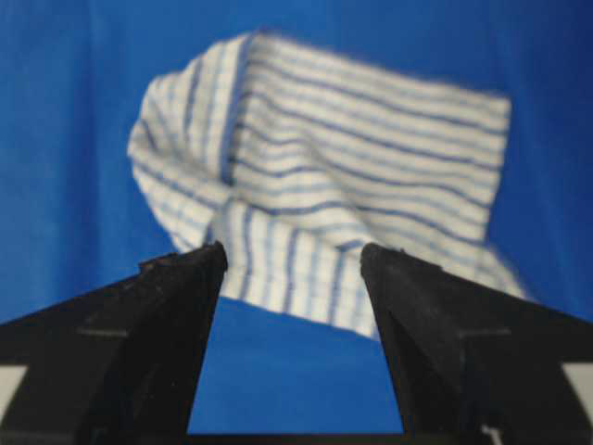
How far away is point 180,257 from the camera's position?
0.434ft

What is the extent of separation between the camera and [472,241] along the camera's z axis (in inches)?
14.06

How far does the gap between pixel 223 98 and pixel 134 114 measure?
0.062 metres

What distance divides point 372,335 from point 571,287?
12.3 centimetres

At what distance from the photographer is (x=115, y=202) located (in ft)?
1.236

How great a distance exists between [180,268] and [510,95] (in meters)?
0.338

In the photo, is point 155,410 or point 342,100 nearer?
point 155,410

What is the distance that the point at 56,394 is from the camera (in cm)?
7.7

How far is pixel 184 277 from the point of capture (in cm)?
11.6

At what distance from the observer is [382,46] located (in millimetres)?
410

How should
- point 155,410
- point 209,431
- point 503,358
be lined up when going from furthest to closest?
point 209,431 > point 155,410 > point 503,358

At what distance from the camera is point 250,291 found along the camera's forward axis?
1.166 feet

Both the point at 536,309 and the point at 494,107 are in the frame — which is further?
the point at 494,107

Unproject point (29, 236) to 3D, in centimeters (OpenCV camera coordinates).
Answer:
(-16.1, 0.3, 36.8)

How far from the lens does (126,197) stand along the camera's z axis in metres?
0.378

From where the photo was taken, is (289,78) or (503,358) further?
(289,78)

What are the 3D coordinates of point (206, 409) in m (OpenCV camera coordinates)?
(-0.048, 0.099, 0.335)

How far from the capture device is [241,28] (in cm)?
41.5

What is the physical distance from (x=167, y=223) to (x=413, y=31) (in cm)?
21.6

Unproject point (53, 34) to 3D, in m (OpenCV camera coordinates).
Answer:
(-0.166, -0.136, 0.415)

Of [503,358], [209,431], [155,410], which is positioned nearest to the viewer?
[503,358]

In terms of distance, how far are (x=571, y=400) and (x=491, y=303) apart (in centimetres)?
2.6

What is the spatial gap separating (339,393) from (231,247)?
10.5cm
